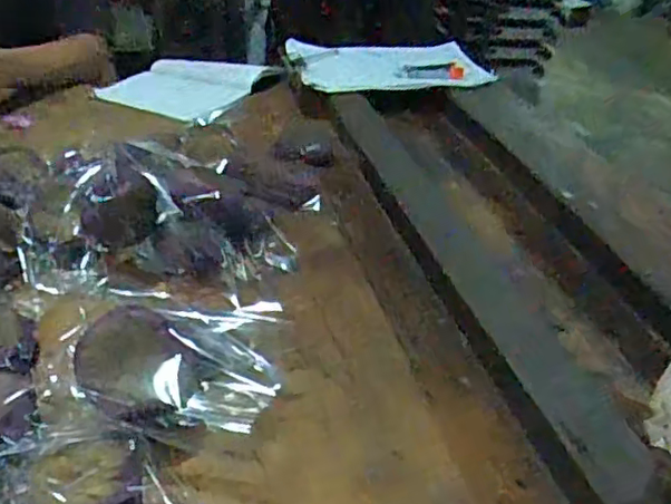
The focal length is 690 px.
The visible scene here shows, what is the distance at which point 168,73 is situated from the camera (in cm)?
116.0

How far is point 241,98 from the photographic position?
3.589 ft

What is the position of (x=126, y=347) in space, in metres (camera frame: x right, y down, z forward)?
(-0.163, 0.074, 0.535)

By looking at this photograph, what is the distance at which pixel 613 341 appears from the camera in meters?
0.63

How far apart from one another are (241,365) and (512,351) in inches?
9.05

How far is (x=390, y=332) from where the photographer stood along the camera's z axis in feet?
2.07

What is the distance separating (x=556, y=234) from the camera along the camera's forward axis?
0.75 m

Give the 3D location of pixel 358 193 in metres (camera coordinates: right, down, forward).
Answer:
(0.028, -0.071, 0.837)

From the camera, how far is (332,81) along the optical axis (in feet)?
3.49

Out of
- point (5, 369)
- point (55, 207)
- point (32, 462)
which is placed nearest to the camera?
point (32, 462)

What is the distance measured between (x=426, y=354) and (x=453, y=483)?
133 millimetres

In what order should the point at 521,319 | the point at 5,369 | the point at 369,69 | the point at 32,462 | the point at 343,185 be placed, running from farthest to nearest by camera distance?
the point at 369,69 > the point at 343,185 > the point at 521,319 > the point at 5,369 > the point at 32,462

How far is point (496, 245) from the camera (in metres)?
0.76

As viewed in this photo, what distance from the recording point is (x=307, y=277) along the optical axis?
711mm

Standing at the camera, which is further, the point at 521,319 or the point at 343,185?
the point at 343,185

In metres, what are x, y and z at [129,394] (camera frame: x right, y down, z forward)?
(-0.156, 0.108, 0.521)

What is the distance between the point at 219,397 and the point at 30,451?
0.14 m

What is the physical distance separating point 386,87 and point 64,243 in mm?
578

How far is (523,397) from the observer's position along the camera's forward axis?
53.3 cm

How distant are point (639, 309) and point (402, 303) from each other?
0.22 metres

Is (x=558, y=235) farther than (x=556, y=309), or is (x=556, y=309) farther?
(x=558, y=235)

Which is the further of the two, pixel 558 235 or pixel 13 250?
pixel 558 235

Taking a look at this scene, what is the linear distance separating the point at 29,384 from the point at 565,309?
1.598 ft
